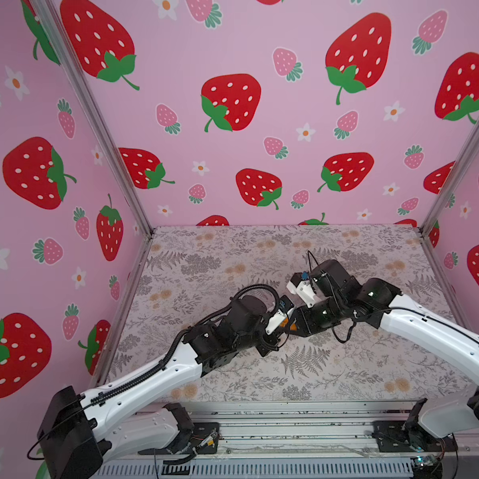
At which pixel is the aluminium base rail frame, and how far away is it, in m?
(333, 441), 0.755 m
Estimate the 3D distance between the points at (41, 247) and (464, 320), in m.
1.294
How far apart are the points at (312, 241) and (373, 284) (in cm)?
66.2
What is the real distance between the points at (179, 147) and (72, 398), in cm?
79.8
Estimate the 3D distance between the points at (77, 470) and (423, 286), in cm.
106.7
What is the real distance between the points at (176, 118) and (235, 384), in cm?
83.1
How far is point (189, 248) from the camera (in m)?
1.177
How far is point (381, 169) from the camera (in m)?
1.064
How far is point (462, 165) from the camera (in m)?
1.010
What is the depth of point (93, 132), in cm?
90.2
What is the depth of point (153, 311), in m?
0.995
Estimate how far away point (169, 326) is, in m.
0.961
